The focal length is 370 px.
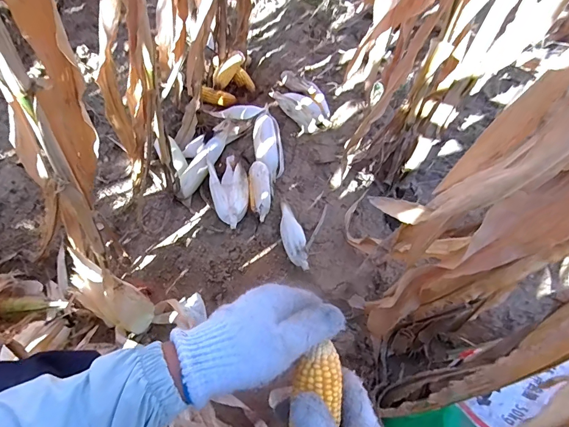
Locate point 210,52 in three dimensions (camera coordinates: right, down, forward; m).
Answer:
(-0.254, -0.546, 1.245)

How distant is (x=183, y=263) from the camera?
915 mm

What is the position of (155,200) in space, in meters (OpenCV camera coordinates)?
(-0.351, -0.035, 0.985)

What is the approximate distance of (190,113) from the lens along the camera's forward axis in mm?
1141

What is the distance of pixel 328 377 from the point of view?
310mm

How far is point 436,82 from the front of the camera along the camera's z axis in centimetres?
101.1

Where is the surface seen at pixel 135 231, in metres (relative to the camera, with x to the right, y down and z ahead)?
(-0.401, 0.049, 0.971)

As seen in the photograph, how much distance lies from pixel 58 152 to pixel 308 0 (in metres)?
1.65

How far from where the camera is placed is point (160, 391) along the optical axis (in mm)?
267

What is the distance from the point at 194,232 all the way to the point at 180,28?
1.868ft

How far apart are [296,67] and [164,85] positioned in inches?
26.33

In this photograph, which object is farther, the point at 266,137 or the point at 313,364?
the point at 266,137

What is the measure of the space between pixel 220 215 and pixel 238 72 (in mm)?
681

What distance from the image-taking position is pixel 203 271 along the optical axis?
916 millimetres

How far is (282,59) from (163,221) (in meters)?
0.90

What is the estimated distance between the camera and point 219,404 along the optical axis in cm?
71.6

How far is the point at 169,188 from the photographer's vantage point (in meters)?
0.99

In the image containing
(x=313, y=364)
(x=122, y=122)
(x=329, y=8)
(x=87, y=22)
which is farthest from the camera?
(x=329, y=8)

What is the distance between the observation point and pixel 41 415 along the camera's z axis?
237 millimetres

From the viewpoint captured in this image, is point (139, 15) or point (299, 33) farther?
point (299, 33)

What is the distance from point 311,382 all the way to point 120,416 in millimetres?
148

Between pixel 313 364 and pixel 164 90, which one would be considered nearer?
pixel 313 364

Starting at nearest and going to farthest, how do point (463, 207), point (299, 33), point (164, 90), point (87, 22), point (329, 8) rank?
point (463, 207) < point (87, 22) < point (164, 90) < point (299, 33) < point (329, 8)
